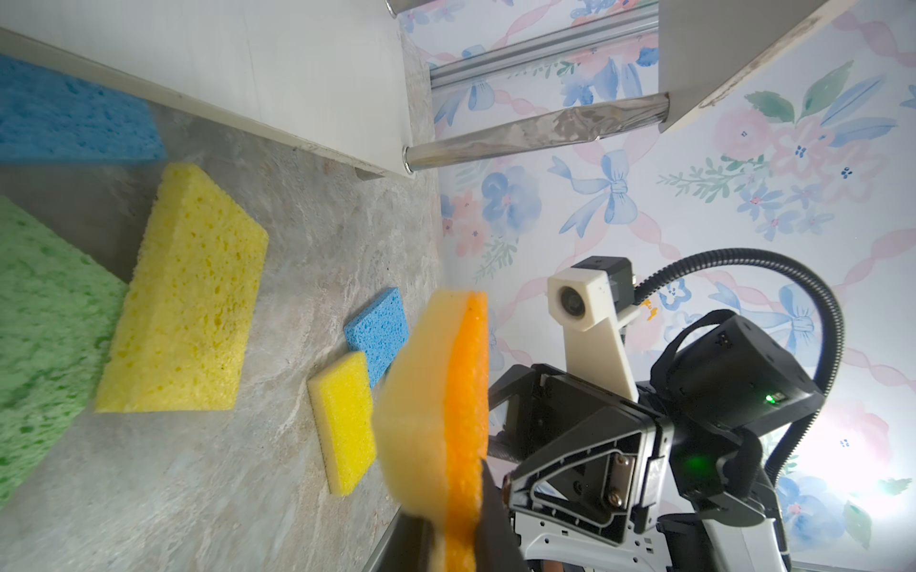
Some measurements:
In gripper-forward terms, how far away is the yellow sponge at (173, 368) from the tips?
~7.1 cm
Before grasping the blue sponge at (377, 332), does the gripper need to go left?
yes
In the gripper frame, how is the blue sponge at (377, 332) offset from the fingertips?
8.6 cm to the left, then 12.8 cm down, then 27.1 cm forward
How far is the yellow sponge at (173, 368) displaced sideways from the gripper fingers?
14.0 cm to the left
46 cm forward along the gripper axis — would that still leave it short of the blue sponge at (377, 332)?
no
